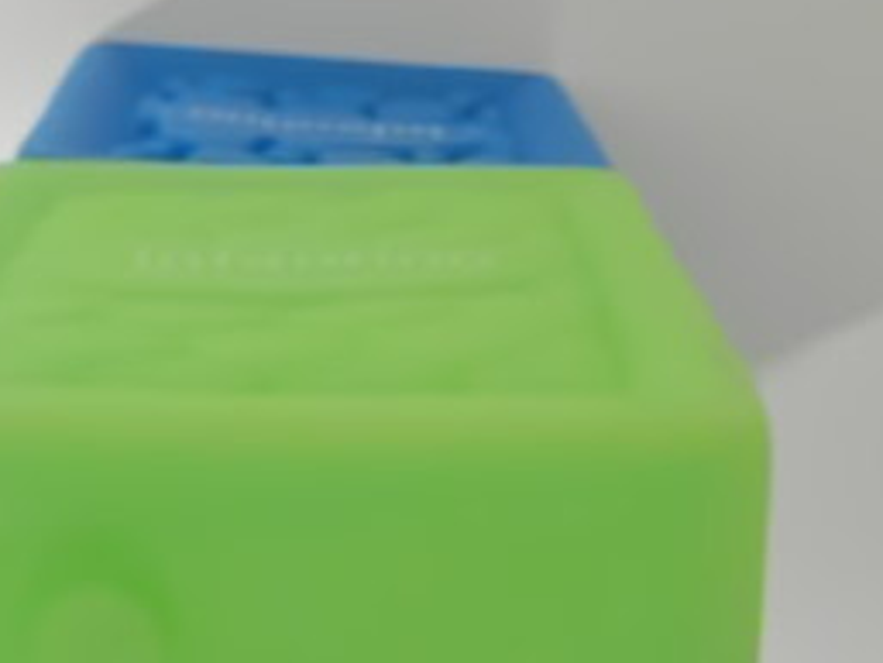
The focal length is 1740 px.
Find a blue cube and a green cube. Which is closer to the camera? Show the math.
Blue cube: pixel (132, 101), depth ≈ 16.8 cm
Green cube: pixel (283, 530), depth ≈ 9.6 cm
Compare the depths: 9.6 < 16.8
Closer: green cube
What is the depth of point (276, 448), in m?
0.095
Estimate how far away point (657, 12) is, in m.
0.192
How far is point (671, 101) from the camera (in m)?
0.195
